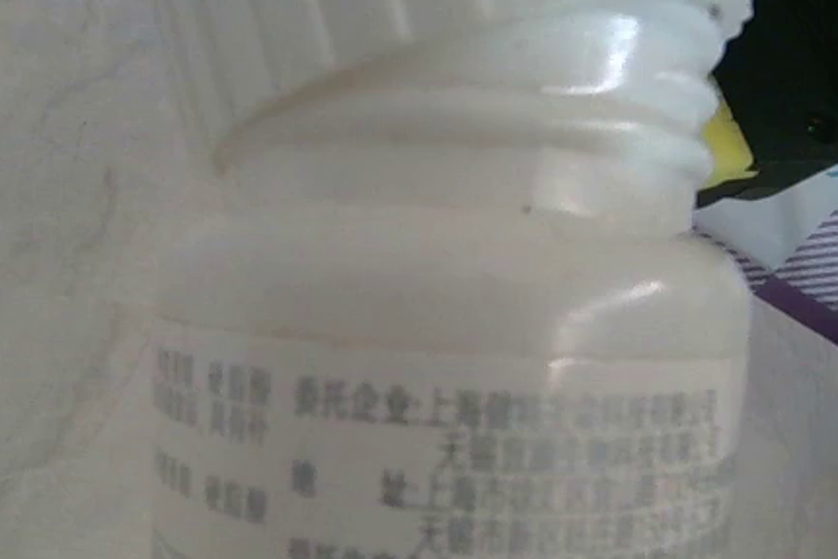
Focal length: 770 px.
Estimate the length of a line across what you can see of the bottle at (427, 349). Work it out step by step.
Real size ≈ 4.5 cm
Edge pixels: (153, 349), (744, 351)
Size in pixels = √((744 - 153)² + (351 - 349)²) = 591 px
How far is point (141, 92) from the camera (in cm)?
46.1
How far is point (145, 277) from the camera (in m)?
0.38
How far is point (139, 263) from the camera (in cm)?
37.9
